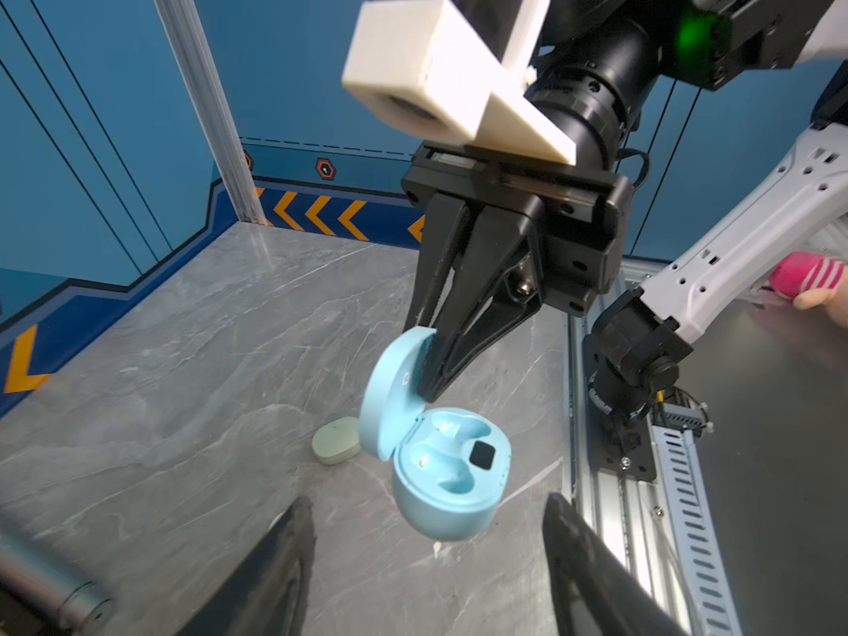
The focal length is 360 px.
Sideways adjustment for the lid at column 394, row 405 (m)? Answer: Maybe 0.011m left.
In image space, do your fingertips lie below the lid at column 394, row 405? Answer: Yes.
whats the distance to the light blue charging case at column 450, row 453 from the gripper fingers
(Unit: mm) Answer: Estimated at 39mm.
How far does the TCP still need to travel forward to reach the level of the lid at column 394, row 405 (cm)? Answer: 3.9cm or so.
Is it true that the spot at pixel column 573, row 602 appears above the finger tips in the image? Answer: No.
